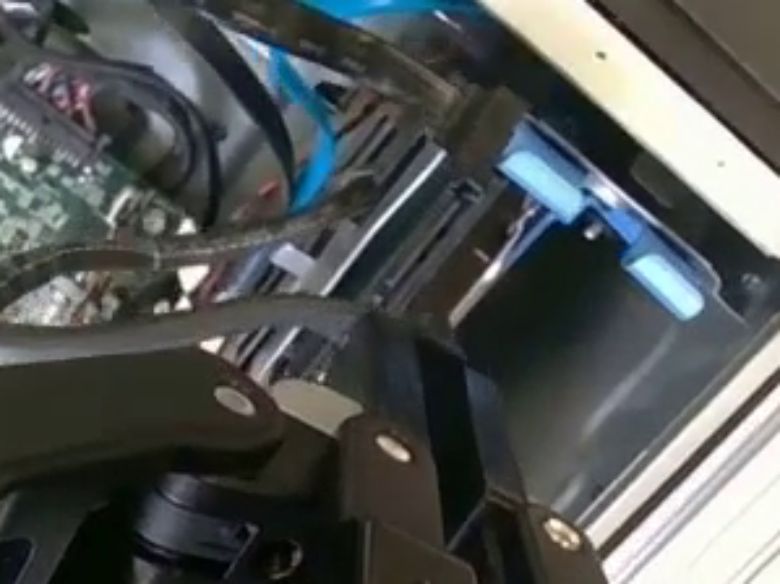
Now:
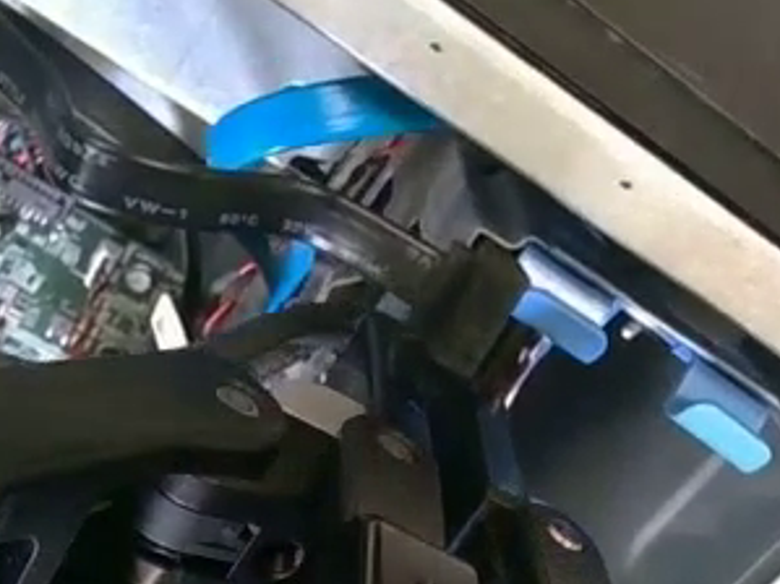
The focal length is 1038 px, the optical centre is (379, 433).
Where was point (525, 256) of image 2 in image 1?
[519, 128]
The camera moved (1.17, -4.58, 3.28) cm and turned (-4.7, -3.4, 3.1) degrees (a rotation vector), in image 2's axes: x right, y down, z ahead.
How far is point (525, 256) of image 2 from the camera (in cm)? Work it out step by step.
Same point in image 1: (519, 128)
Lens distortion: small
With the camera's turn undone = (519, 128) rotated by (4.7, 3.4, -3.1) degrees = (567, 20)
Disparity in y = 20 - 256 = -236 px
Pixels from centre = 20 - 433 = -413 px
Depth = (focal length * move down - pixels from centre * move ahead) / disparity = (1038 * (-4.58) - (-413) * 3.28) / (-236) = (-4754.04 - (-1354.64)) / (-236) = -3399.4 / (-236) = 14.4 cm
